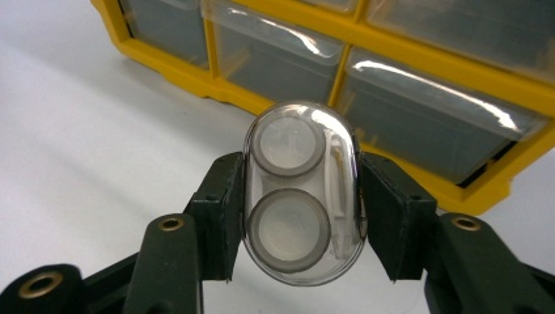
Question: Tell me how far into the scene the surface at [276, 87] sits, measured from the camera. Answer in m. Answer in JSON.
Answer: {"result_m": 0.248}

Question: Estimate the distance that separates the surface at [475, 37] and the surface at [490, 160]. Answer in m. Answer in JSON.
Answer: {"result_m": 0.087}

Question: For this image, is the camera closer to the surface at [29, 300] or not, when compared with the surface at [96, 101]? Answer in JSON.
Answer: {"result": true}

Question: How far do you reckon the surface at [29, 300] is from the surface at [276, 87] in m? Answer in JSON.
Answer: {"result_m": 0.222}

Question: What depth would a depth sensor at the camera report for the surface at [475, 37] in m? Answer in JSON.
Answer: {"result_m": 0.146}

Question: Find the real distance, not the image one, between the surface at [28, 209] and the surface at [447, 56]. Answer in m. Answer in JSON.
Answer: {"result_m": 0.299}

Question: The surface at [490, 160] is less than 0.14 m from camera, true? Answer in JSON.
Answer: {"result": false}

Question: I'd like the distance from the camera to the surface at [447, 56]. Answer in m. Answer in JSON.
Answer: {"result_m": 0.156}

